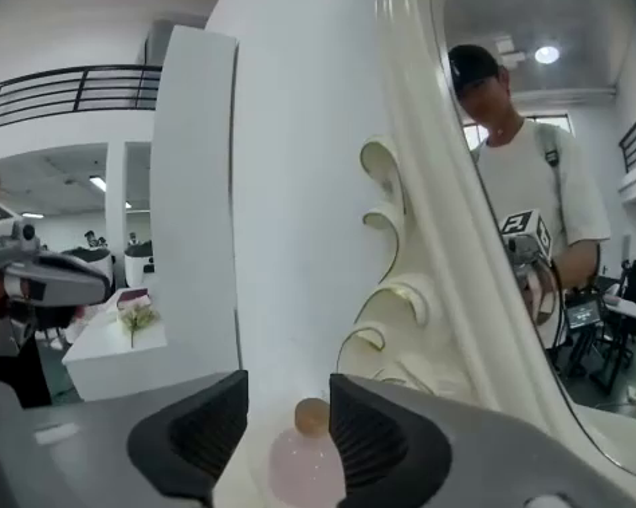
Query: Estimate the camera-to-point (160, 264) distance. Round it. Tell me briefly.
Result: Seen from the camera, point (160, 264) lies at a depth of 48 cm.
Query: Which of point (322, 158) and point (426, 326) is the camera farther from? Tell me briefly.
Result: Out of point (322, 158) and point (426, 326), the one further from the camera is point (322, 158).
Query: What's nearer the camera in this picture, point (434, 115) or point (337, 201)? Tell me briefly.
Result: In the depth comparison of point (434, 115) and point (337, 201), the closer one is point (434, 115).
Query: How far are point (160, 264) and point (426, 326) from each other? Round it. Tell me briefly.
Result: The direct distance between point (160, 264) and point (426, 326) works out to 63 cm.
